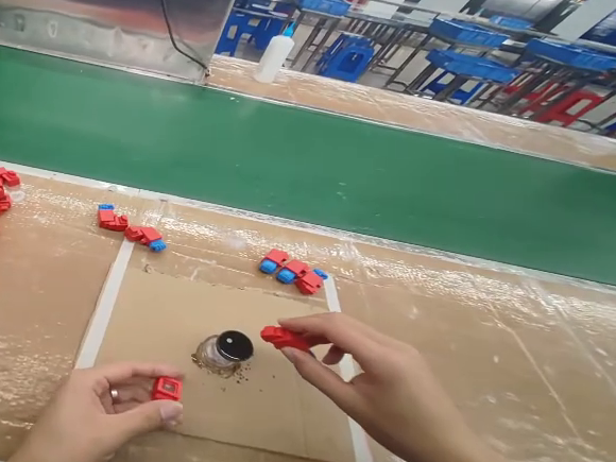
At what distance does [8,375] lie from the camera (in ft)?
0.765

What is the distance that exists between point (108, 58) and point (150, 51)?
0.386 feet

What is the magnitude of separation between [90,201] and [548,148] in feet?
4.970

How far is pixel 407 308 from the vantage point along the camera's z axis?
0.562 meters

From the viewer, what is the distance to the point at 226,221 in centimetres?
51.2

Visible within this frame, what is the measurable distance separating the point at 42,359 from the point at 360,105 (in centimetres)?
123.3

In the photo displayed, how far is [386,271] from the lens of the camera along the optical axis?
600 millimetres

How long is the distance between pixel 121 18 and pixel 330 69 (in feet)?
10.977

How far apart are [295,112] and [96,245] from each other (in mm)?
802

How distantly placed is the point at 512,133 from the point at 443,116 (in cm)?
23.8

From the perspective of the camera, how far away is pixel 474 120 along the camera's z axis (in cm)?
151.4

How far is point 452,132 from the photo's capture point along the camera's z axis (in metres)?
1.322

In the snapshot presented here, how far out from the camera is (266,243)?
52.1cm

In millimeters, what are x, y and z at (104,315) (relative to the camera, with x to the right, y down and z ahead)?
(-197, 121, 312)

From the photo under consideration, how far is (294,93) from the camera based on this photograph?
3.544ft

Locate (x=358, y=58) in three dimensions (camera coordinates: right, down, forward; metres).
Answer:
(0.499, -2.405, 4.010)

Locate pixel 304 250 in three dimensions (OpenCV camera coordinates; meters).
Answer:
(-0.009, 0.037, 0.549)

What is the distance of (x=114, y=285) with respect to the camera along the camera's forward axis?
0.340 metres
